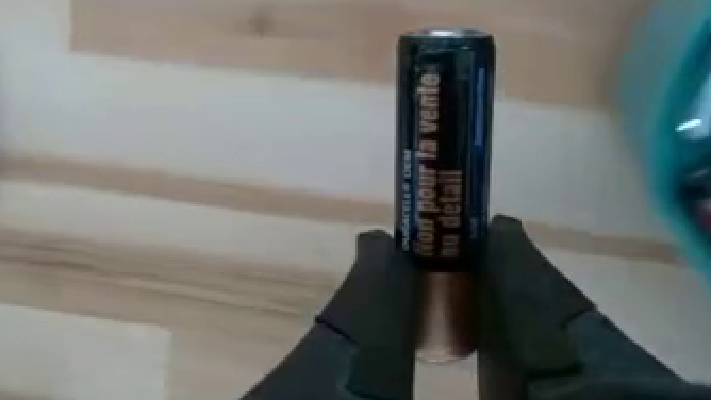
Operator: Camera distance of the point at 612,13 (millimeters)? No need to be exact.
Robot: 200
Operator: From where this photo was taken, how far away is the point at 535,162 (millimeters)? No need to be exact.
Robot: 213
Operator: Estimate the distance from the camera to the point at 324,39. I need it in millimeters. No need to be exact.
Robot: 206
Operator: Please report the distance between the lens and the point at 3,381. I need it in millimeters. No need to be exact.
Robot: 242
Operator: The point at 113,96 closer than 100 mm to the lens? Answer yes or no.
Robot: No
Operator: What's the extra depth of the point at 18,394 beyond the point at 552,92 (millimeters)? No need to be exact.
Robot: 37
